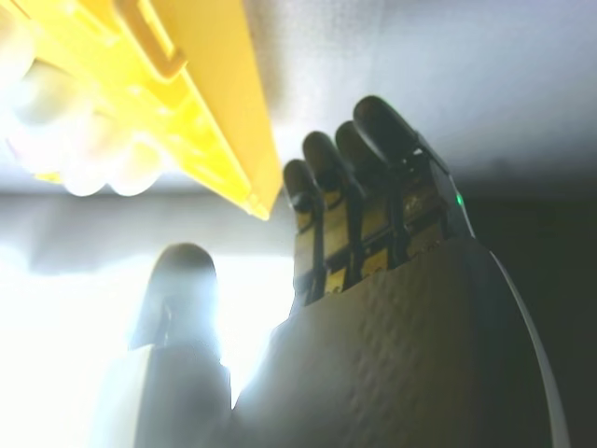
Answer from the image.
camera depth of the spot at pixel <283, 112>: 10 inches
d(the spot at pixel <283, 112>, the spot at pixel <70, 222>): 16 inches
camera-to-spot at pixel <42, 51> distance: 6 inches
farther of the spot at pixel <48, 315> and the spot at pixel <555, 91>: the spot at pixel <48, 315>
depth of the spot at pixel <182, 216>: 18 inches
